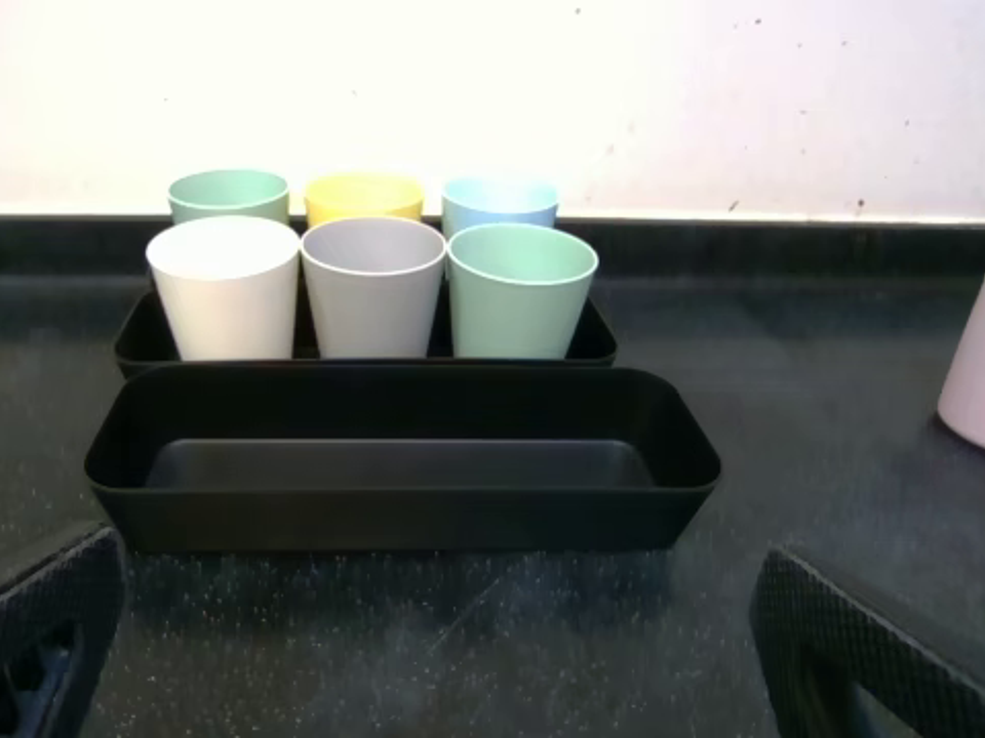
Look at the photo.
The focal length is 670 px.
Tell me how far into the scene the empty black tray at (x=401, y=470) sits, measured from the camera. (Unit: inches)
around 13.4 in
how long is the thing, the empty black tray at (x=401, y=470)
(Unit: inches)
around 10.9 in
